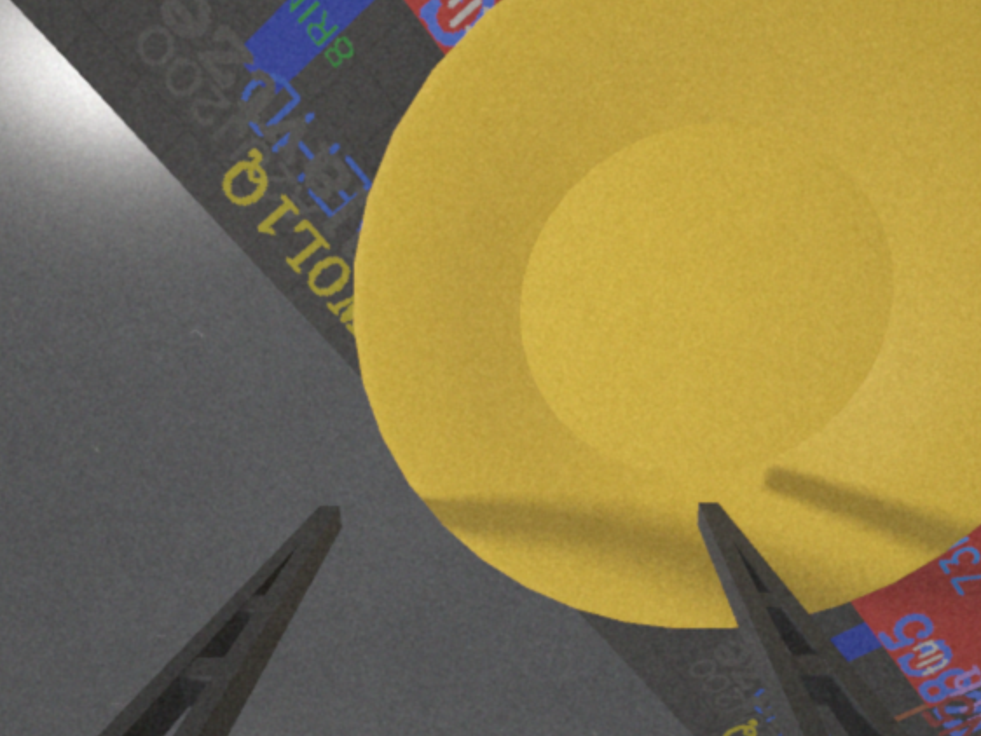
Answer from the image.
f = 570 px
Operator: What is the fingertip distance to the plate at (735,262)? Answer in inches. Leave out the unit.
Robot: 2.9
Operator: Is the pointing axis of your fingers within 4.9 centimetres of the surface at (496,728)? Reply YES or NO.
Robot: NO
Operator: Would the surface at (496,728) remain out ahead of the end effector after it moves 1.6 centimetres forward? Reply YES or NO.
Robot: YES
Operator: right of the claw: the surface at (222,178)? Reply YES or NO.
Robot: NO
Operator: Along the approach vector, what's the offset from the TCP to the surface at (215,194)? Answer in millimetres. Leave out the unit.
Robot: 28
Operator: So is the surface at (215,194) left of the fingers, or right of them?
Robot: left
